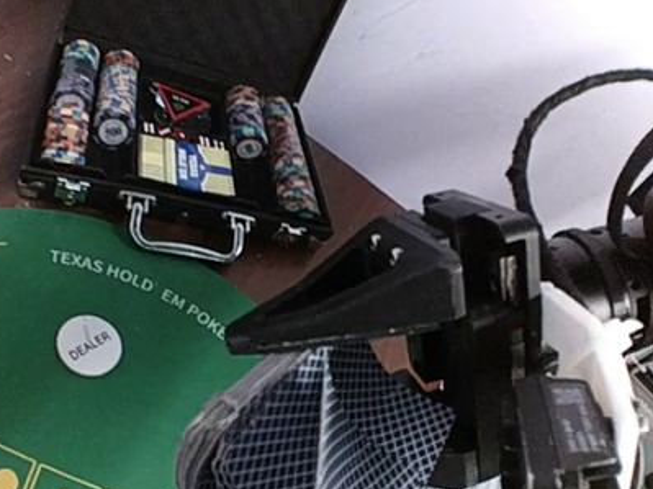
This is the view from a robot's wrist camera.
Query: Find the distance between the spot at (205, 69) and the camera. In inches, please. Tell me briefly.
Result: The camera sees the spot at (205, 69) at a depth of 23.5 inches.
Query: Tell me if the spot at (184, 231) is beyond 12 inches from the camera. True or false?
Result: True
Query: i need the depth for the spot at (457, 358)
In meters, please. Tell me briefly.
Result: The distance between the lens and the spot at (457, 358) is 0.179 meters.
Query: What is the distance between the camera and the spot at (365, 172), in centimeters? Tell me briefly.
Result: The z-distance from the camera to the spot at (365, 172) is 74.3 centimeters.
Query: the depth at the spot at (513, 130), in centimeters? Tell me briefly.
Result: The distance from the camera to the spot at (513, 130) is 66.0 centimeters.
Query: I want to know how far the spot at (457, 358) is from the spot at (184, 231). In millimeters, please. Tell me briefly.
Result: The estimated distance from the spot at (184, 231) to the spot at (457, 358) is 348 millimeters.
